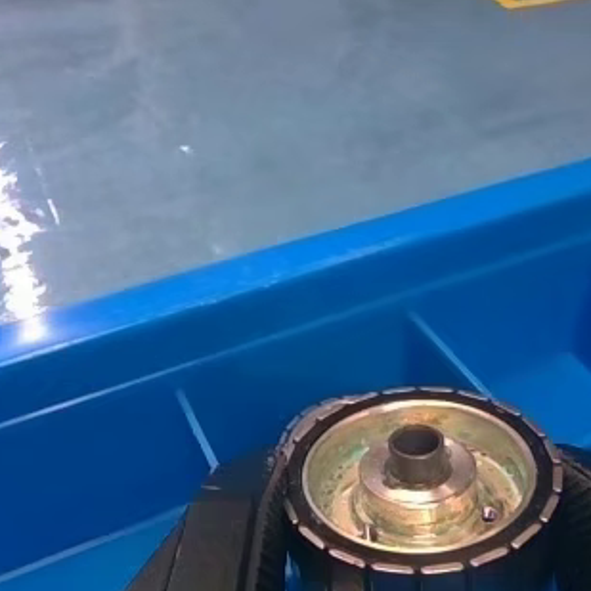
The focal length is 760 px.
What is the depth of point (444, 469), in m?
0.088
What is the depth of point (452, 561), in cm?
8.1
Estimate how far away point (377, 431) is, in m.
0.101
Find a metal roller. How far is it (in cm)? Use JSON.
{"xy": [421, 488], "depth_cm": 8.6}
